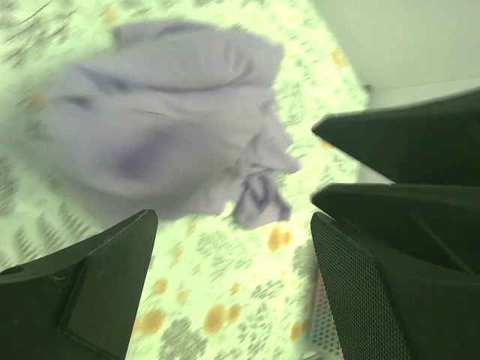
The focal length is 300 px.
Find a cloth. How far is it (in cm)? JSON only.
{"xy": [163, 125], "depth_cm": 28.7}
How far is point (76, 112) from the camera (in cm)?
24.3
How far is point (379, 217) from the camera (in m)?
0.12
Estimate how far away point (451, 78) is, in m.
0.76
